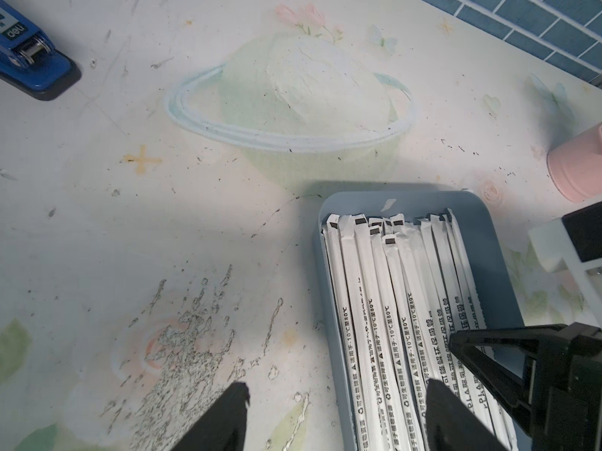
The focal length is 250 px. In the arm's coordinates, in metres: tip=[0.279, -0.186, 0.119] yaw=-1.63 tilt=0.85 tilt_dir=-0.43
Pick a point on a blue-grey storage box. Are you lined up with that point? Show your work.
Blue-grey storage box: at (415, 204)
Spot straight below the gripper: (280, 356)
Error right in the image: about 0.117 m
Error up in the image: about 0.126 m
Image right, in the arm's axes = (cos(yaw), sin(yaw)) = (cos(-1.63), sin(-1.63)) = (-0.059, -0.998)
Image up, in the arm's axes = (-sin(yaw), cos(yaw)) = (0.998, -0.059)
Move = error right * image right + error up * image up = 0.117 * (-0.059, -0.998) + 0.126 * (0.998, -0.059) = (0.119, -0.124) m
New position = tip + move = (0.279, -0.186) + (0.119, -0.124) = (0.398, -0.310) m
Distance to move = sqrt(0.119^2 + (-0.124)^2) = 0.172 m
Lined up (within 0.02 m)? 0.172 >= 0.02, so no
